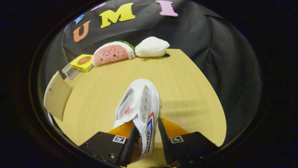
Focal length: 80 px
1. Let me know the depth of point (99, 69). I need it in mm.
I'd estimate 383 millimetres.
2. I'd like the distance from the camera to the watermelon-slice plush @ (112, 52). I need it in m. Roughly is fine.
It's 0.34 metres away.
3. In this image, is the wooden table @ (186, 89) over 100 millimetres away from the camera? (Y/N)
Y
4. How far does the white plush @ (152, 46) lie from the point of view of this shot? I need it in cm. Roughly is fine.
Approximately 33 centimetres.
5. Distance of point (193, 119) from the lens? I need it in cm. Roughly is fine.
14 centimetres or so.
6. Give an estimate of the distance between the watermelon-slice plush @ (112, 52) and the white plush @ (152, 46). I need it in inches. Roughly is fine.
Looks like 9 inches.
